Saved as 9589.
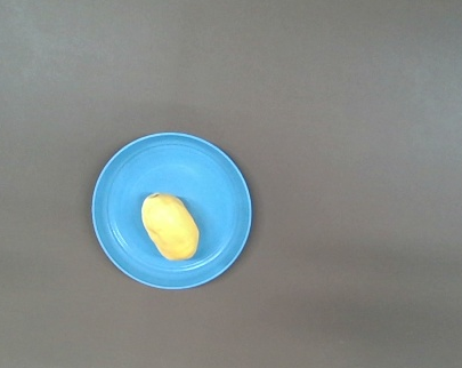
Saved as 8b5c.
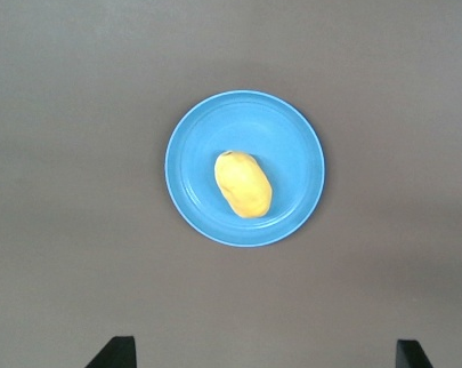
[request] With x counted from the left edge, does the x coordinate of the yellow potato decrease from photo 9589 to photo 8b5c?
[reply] No.
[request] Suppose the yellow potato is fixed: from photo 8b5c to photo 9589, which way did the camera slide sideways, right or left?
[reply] Right.
